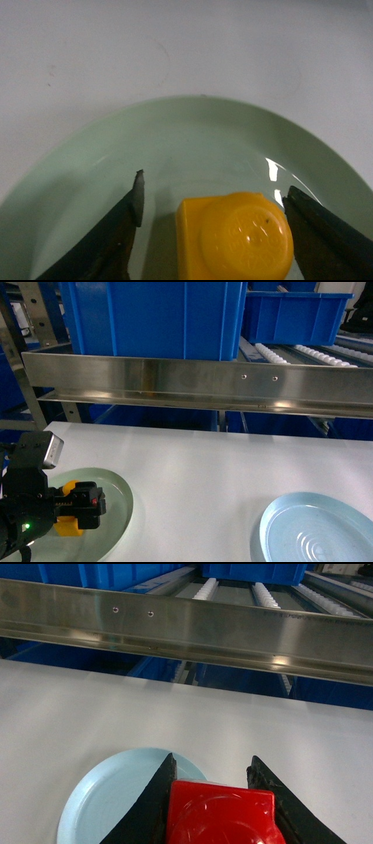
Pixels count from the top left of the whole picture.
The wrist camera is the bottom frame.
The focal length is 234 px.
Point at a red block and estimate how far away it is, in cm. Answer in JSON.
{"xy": [221, 815], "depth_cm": 6.4}
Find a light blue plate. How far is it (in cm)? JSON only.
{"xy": [98, 796], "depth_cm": 29.9}
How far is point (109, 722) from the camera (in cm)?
39.7
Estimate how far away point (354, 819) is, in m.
0.300
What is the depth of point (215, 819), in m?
0.063
